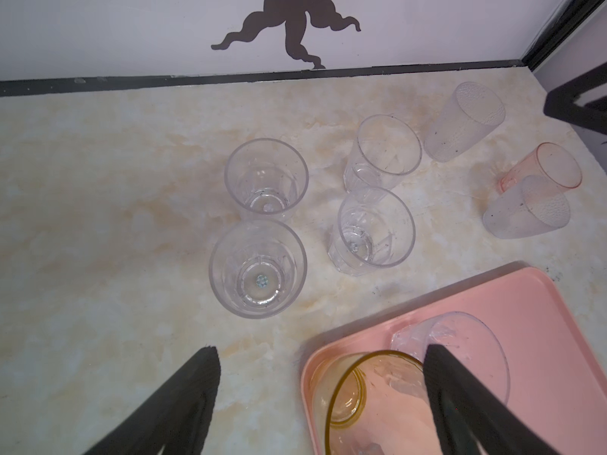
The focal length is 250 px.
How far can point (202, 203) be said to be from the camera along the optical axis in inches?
13.13

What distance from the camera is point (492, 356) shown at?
23.1cm

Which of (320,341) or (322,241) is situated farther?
(322,241)

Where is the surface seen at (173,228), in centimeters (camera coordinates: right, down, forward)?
(-15.6, 0.0, 31.8)

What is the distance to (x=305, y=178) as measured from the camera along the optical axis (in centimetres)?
26.4

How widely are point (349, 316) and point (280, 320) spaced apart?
0.271ft

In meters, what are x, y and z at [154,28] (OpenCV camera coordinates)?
(-0.208, -0.261, 0.360)

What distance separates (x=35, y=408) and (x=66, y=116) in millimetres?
312

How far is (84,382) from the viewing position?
25.8cm

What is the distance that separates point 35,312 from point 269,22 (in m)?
0.449

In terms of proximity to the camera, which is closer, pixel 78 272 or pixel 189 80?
pixel 78 272

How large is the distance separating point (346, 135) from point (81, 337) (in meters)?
0.400

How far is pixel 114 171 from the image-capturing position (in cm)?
33.1

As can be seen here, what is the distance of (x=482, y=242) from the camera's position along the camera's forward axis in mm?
371

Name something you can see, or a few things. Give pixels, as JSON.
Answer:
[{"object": "pinkish tumbler", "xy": [542, 165]}]

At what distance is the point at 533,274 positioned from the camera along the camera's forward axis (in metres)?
0.355

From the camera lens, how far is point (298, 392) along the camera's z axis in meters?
0.277

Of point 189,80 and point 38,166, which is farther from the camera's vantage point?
point 189,80
